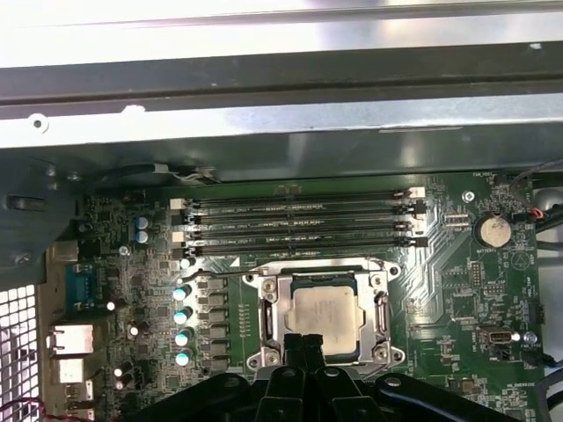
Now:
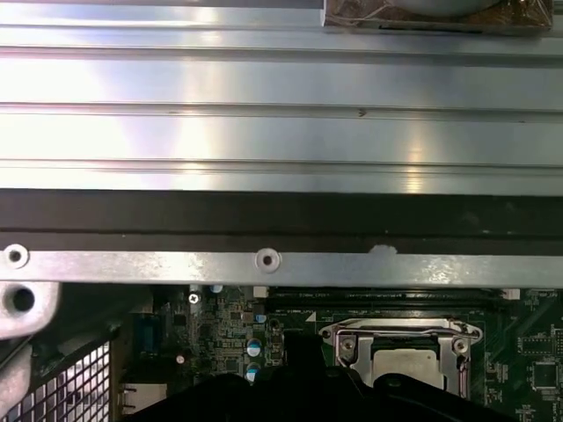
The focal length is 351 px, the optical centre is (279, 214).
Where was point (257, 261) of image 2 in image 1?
[30, 125]
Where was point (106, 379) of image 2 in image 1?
[32, 319]
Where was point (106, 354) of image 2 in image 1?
[31, 297]
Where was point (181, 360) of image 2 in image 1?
[112, 307]
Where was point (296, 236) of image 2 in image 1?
[61, 102]
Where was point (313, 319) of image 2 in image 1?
[237, 264]
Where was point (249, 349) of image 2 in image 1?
[175, 294]
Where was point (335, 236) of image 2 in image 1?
[93, 100]
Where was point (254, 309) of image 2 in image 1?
[175, 255]
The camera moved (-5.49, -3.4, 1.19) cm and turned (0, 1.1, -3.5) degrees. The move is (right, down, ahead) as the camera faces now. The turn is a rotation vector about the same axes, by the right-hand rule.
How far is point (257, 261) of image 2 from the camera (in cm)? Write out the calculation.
In image 1: (30, 125)
Lens distortion: small
Without the rotation = (30, 125) rotated by (0, -1.1, 3.5) degrees = (26, 108)
Parallax in x = 26 − 257 = -231 px
Pixels from centre = 26 − 279 = -253 px
Depth = (focal length × move right − pixels from centre × move ahead) ÷ parallax = (351 × (-5.49) − (-253) × 1.19) ÷ (-231) = (-1926.99 − (-301.07)) ÷ (-231) = -1625.92 ÷ (-231) = 7.0 cm
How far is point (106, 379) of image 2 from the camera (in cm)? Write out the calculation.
In image 1: (32, 319)
Lens distortion: small
Without the rotation = (32, 319) rotated by (0, -1.1, 3.5) degrees = (16, 305)
Parallax in x = 16 − 106 = -90 px
Pixels from centre = 16 − 279 = -263 px
Depth = (focal length × move right − pixels from centre × move ahead) ÷ parallax = (351 × (-5.49) − (-263) × 1.19) ÷ (-90) = (-1926.99 − (-312.97)) ÷ (-90) = -1614.02 ÷ (-90) = 17.9 cm
